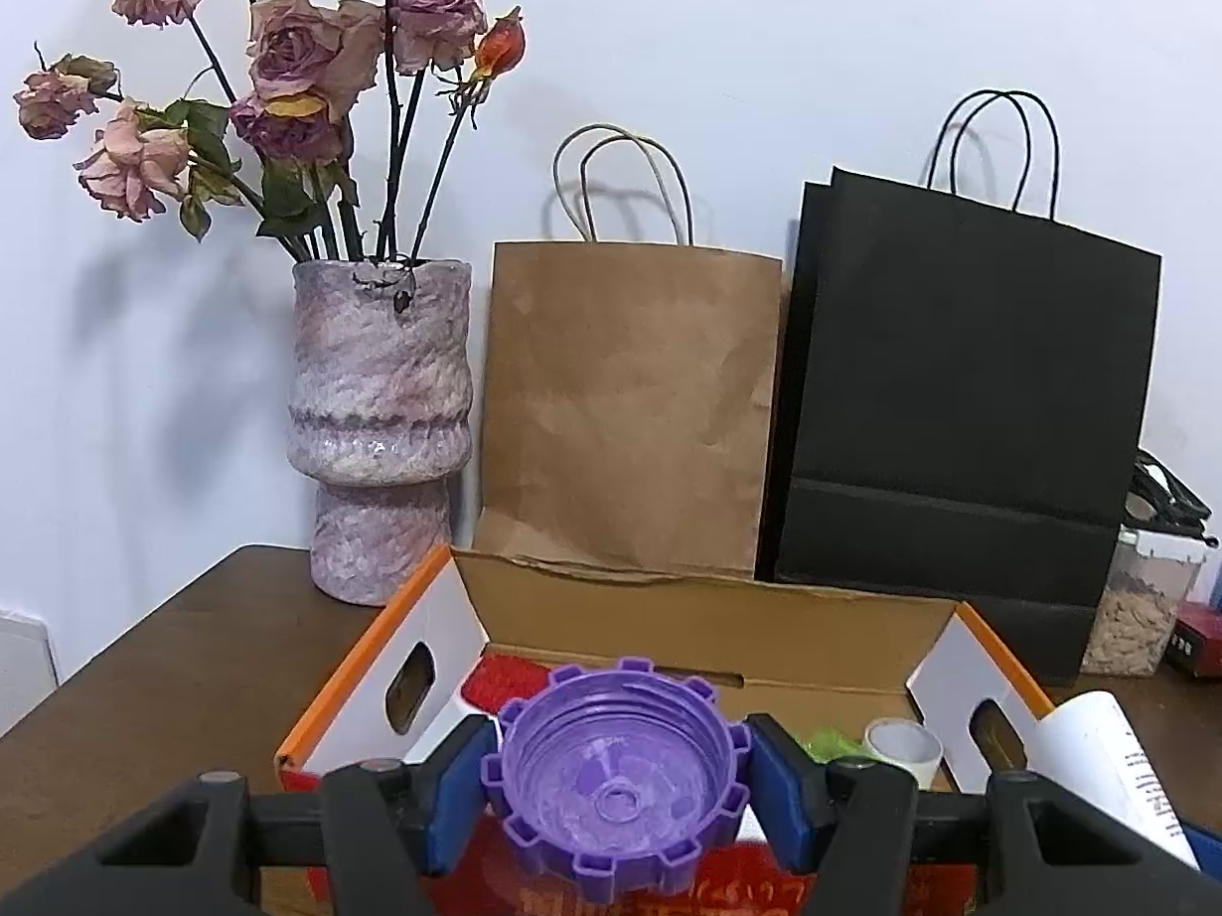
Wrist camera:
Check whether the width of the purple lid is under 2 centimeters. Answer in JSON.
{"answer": false}
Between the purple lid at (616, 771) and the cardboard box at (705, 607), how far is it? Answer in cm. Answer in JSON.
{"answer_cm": 31.2}
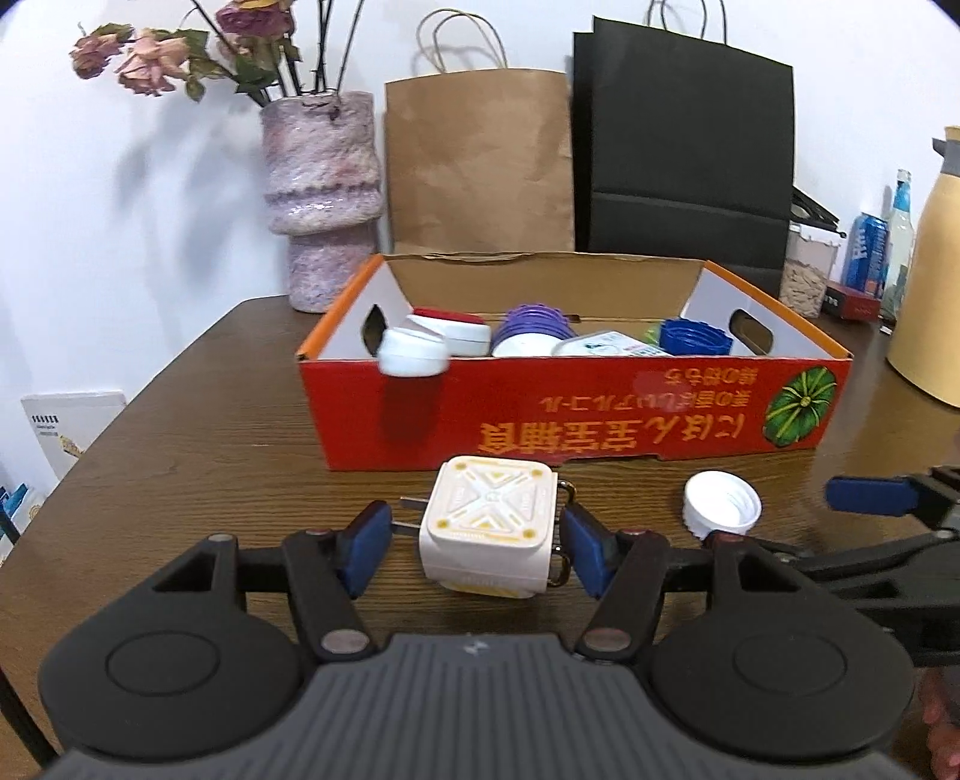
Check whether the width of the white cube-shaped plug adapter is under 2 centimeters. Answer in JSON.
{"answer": false}
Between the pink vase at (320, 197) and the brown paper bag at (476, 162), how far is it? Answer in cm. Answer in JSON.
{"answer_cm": 16.9}
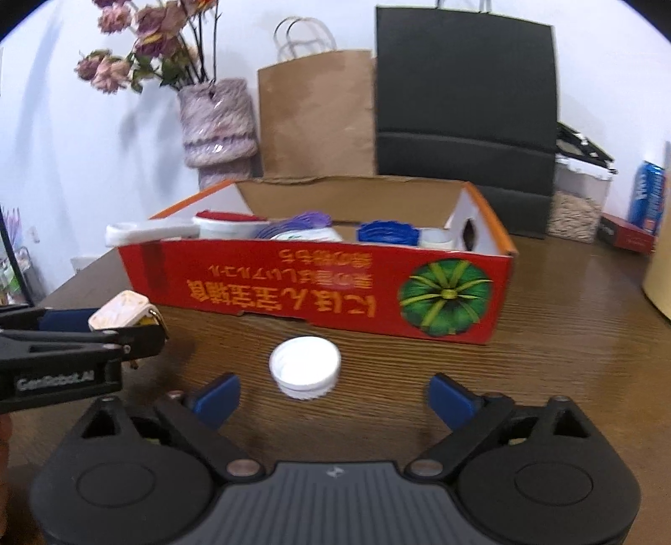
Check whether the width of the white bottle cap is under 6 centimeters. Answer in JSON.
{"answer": true}
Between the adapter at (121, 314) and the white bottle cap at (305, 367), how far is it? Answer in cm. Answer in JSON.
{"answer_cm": 12.0}
